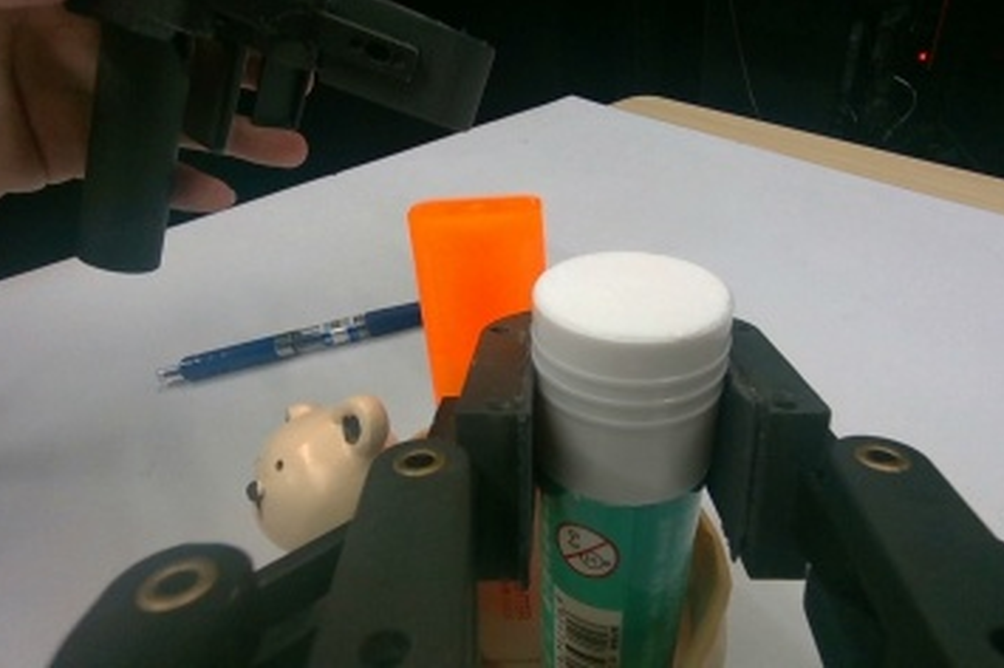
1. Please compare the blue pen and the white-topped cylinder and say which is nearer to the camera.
The white-topped cylinder.
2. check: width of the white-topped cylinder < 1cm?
No.
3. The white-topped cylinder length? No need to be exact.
4cm.
